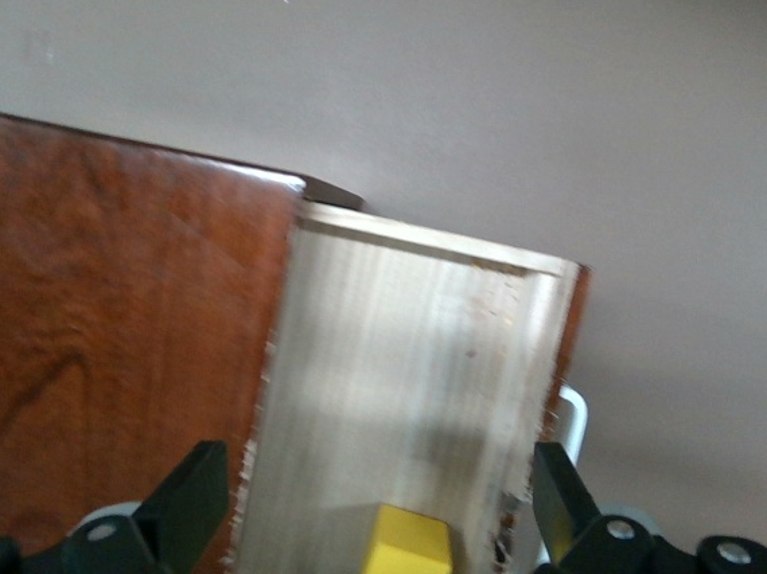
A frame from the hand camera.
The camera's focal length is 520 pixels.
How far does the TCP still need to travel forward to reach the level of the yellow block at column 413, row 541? Approximately 6.2 inches.
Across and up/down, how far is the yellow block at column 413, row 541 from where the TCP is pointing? Move 0.4 inches right and 5.3 inches down to align with the yellow block at column 413, row 541.
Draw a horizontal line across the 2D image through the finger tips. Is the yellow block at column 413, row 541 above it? No.
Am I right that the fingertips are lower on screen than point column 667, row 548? No.
